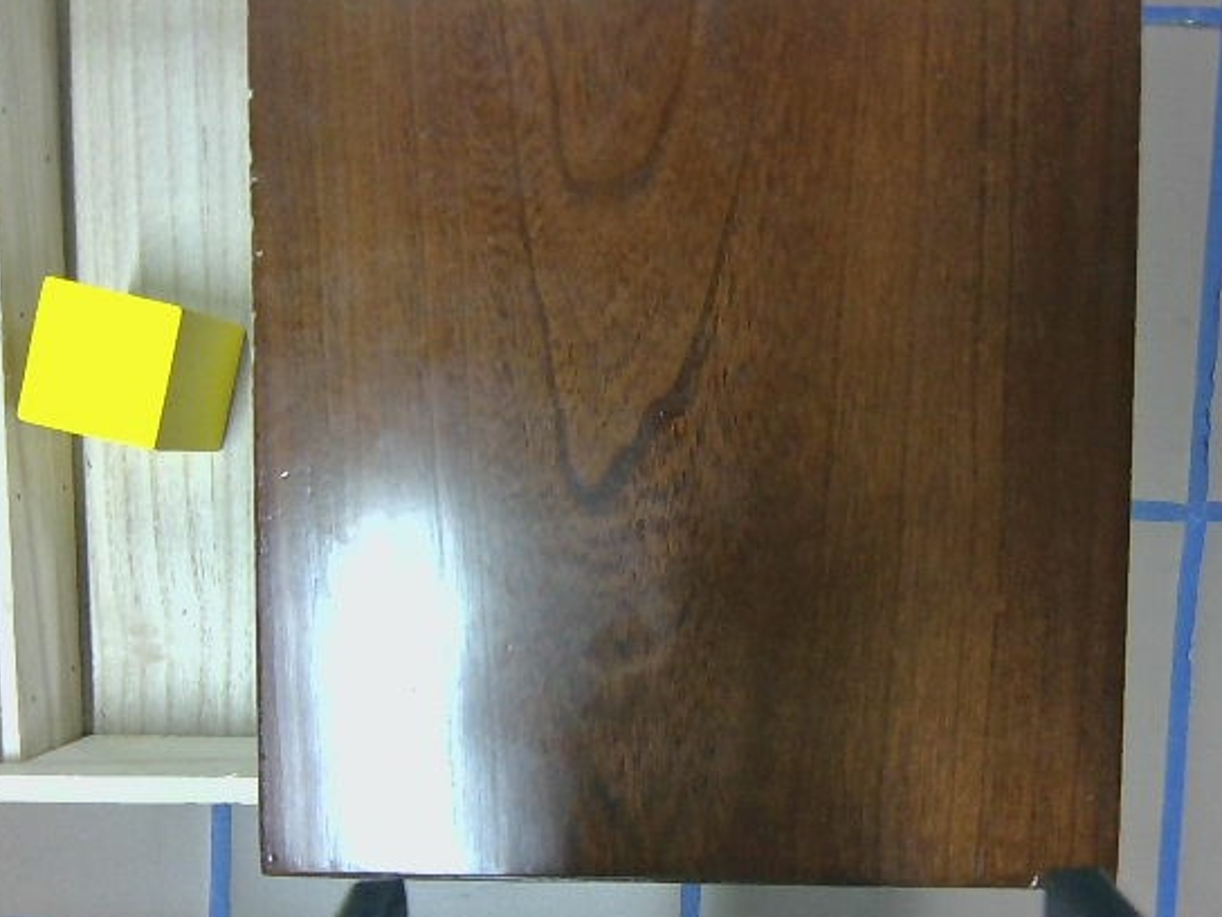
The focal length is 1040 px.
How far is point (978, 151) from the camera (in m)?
0.299
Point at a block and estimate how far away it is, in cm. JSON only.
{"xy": [124, 367], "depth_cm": 34.7}
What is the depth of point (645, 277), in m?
0.303
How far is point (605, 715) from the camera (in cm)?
31.1
